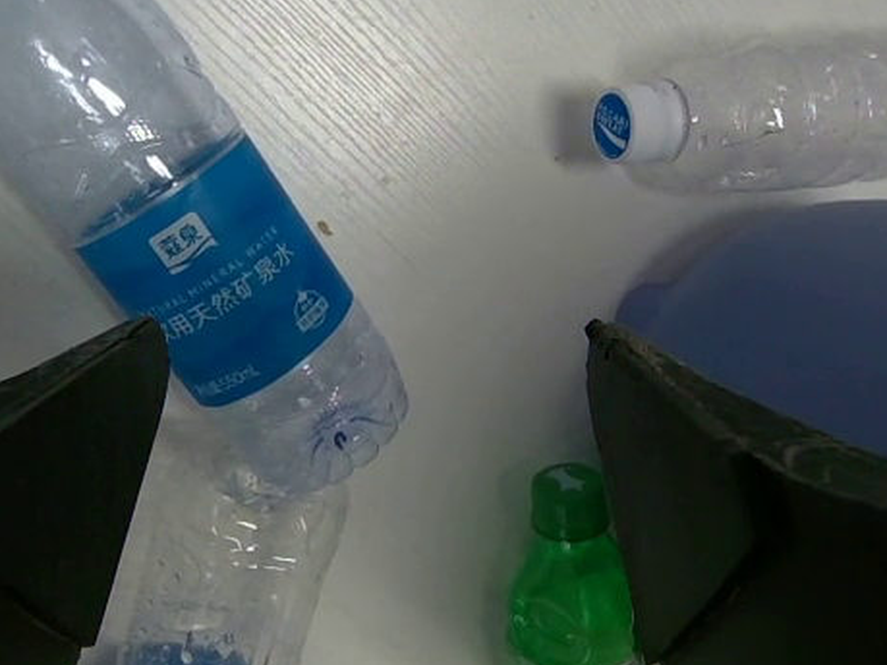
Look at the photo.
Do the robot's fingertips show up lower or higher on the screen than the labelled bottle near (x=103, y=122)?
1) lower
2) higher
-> 1) lower
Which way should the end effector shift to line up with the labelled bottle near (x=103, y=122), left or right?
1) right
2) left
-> 2) left
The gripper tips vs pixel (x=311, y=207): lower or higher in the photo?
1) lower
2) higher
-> 1) lower
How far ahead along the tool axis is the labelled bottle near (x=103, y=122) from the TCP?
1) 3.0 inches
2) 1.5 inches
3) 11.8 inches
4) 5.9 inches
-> 1) 3.0 inches
